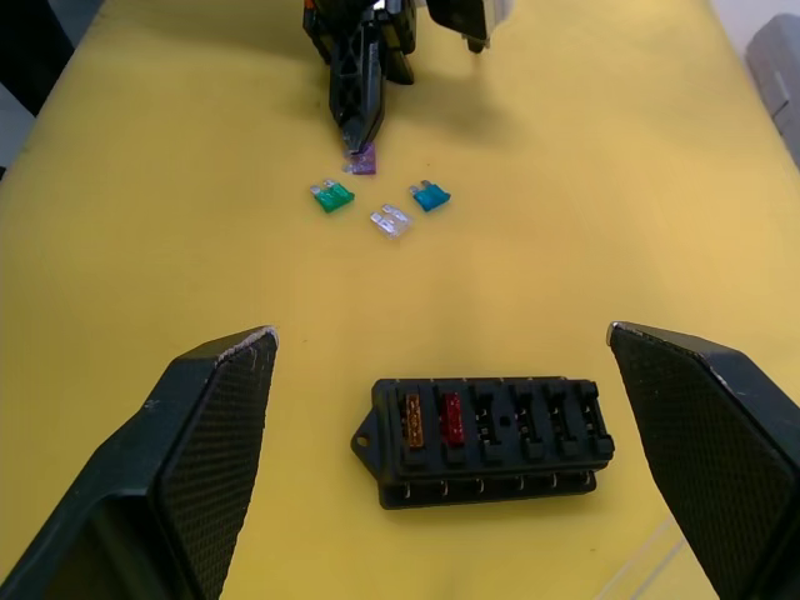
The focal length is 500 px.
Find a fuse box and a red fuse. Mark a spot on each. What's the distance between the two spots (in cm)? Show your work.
Fuse box: at (438, 440), depth ≈ 17.8 cm
Red fuse: at (451, 415), depth ≈ 18.0 cm
Offset across the image ≈ 1.0 cm
Depth offset = 18.0 − 17.8 = 0.2 cm
Straight-line distance = √(offset across the image² + depth offset²) = √(1.0² + 0.2²) = 1.0 cm
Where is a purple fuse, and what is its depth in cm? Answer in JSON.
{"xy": [363, 163], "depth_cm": 26.8}
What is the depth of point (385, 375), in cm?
21.0
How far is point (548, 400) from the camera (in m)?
0.195
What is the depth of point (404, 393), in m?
0.187
